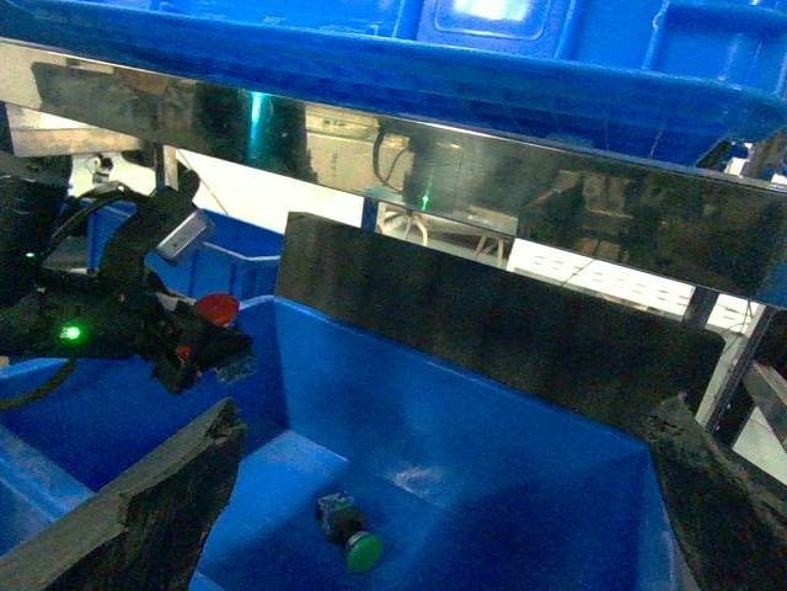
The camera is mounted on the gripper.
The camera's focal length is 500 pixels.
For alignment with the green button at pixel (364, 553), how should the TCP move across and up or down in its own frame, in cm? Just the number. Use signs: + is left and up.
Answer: +4.6, -34.9
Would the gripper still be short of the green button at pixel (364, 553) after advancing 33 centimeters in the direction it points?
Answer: No.
